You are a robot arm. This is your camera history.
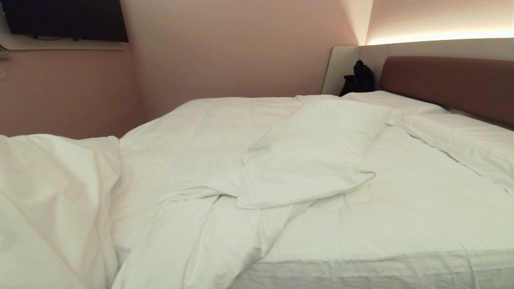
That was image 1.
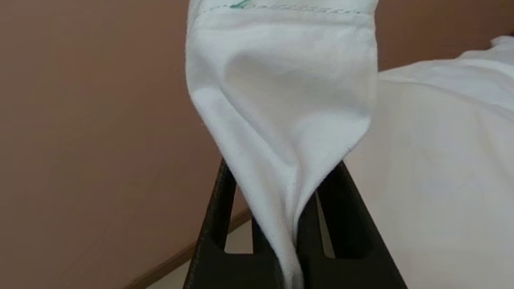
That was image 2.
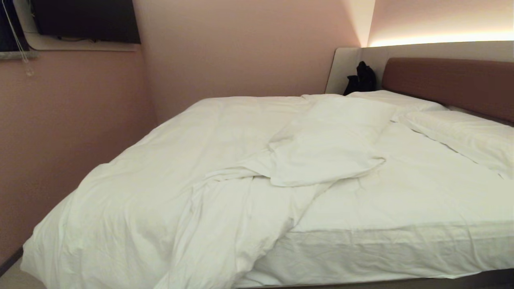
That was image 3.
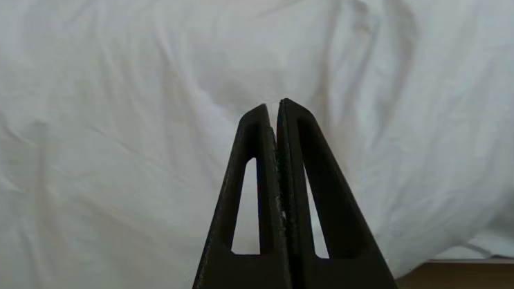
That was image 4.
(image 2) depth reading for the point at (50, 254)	1.1m
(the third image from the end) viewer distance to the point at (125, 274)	1.3m
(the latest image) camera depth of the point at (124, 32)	0.5m
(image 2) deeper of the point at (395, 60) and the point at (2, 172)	The point at (395, 60)
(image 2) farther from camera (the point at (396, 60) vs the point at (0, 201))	The point at (396, 60)
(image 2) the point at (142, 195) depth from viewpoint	1.2m
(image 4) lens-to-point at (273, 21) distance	0.5m
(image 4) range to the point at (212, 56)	0.5m
